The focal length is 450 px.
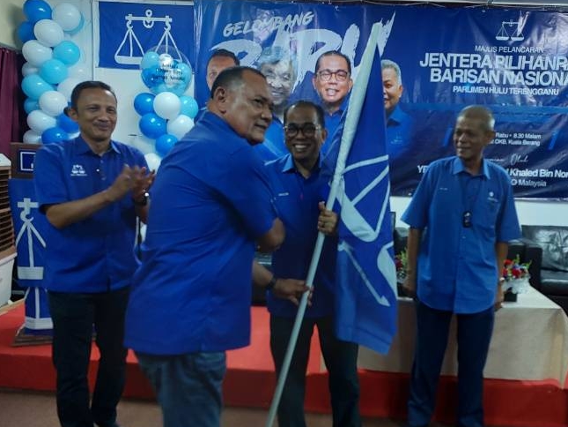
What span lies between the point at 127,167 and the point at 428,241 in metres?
1.03

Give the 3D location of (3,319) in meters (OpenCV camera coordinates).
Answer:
(-1.00, 0.38, 1.75)

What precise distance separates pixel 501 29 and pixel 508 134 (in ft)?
1.18

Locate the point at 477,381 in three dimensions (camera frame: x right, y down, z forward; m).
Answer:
(0.73, 0.63, 1.62)

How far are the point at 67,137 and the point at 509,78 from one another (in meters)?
1.44

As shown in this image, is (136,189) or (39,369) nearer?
(136,189)

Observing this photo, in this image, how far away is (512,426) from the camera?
1.69 metres

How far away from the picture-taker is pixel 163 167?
1.38m

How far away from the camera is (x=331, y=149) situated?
55.1 inches

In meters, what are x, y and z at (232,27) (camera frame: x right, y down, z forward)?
(-0.16, -0.61, 1.52)

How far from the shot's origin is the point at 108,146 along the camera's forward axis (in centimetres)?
146

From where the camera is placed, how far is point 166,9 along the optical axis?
62.0 inches

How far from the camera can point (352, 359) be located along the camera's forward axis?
1498 mm

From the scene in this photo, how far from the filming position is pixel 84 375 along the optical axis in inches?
61.5

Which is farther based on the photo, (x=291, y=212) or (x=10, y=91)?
(x=10, y=91)

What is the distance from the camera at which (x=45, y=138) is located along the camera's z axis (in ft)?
5.04

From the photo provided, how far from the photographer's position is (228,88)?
1.39 m

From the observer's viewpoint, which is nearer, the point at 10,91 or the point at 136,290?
the point at 136,290

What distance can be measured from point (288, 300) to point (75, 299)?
68 cm

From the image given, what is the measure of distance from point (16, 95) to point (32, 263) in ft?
1.91

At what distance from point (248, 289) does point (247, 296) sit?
0.02m
